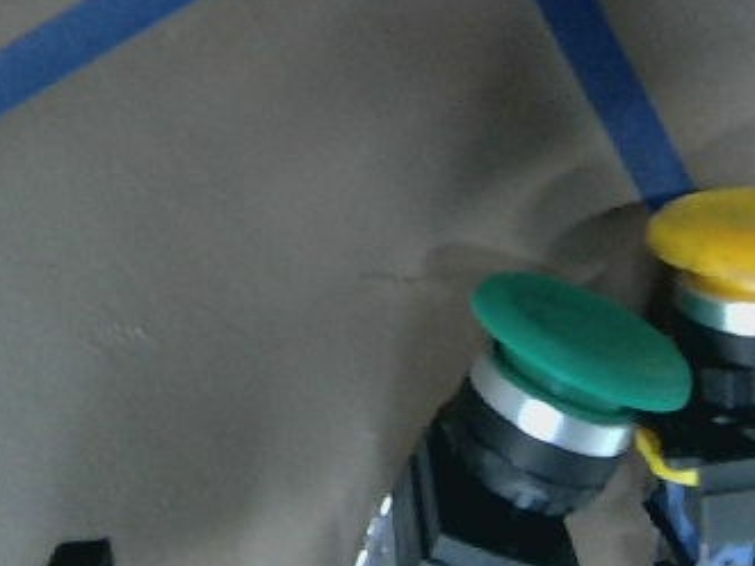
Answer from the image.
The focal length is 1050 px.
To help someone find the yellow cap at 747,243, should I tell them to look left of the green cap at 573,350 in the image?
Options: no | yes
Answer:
no
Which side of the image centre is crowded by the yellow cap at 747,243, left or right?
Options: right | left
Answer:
right
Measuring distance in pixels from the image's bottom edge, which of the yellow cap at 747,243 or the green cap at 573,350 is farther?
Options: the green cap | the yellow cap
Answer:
the yellow cap
